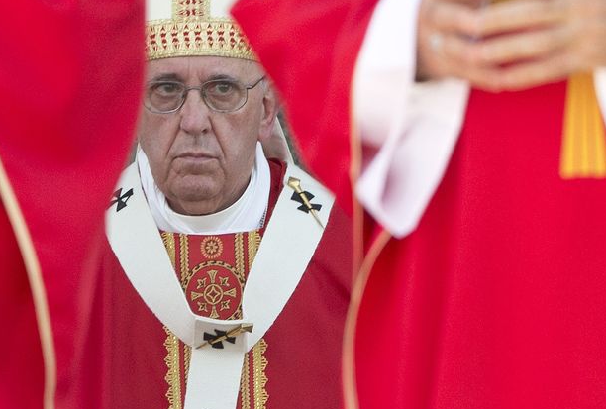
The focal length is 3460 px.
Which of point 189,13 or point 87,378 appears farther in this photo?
point 189,13

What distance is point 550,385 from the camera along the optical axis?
4.92 metres

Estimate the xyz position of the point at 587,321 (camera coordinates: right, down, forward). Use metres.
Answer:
(0.40, 0.17, 4.92)

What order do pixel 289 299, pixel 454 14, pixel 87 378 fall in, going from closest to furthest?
pixel 454 14
pixel 87 378
pixel 289 299

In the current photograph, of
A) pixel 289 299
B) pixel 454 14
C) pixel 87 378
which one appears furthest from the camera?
pixel 289 299

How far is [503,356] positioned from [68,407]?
2.89 ft

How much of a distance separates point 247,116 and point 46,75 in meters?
3.65

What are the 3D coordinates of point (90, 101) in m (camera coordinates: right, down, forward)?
(-0.33, -0.16, 5.42)

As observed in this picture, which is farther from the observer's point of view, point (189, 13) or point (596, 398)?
point (189, 13)

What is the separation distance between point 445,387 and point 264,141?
14.2 feet

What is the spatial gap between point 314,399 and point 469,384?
10.2ft

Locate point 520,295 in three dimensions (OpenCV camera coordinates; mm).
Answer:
(313, 131, 5003)

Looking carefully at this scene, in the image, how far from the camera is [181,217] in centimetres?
878

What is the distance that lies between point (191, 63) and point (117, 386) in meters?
1.04

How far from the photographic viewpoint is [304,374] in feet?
26.8

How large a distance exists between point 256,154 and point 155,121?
33cm

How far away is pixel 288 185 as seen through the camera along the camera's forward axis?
8753 mm

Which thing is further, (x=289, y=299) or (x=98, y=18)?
(x=289, y=299)

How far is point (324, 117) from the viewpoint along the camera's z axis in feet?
16.9

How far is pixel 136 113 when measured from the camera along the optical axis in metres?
5.63

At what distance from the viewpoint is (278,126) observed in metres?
9.37

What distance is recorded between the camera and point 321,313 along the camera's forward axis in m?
8.35

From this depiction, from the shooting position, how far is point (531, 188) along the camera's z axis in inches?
197
